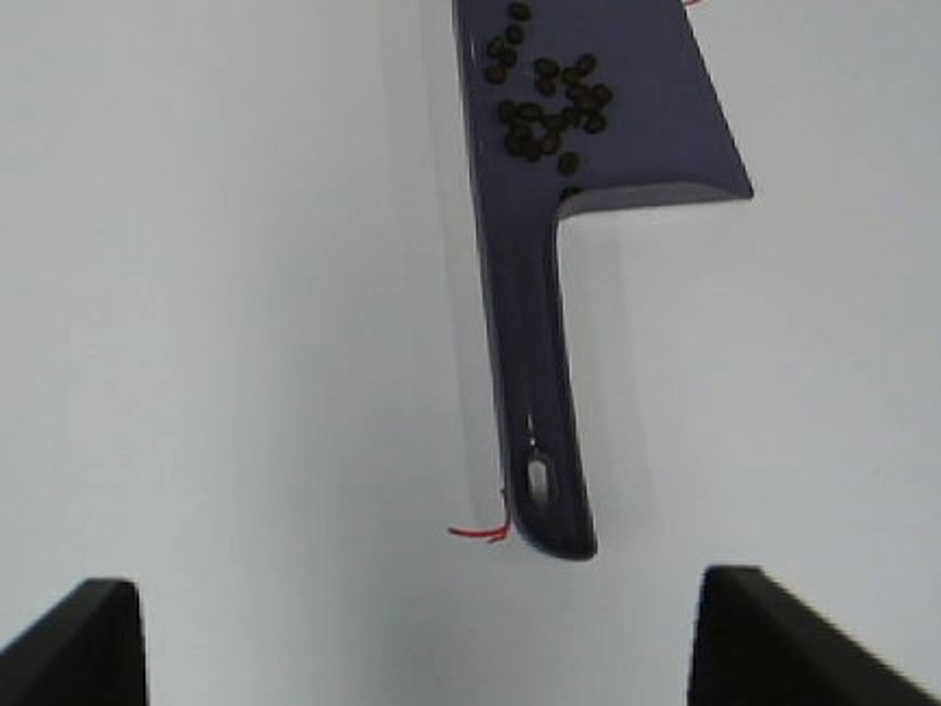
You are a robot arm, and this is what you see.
**Out of the beans near (548, 90) and the dustpan near (537, 361), which is closer to the end effector?
(A) the beans (B) the dustpan**
(B) the dustpan

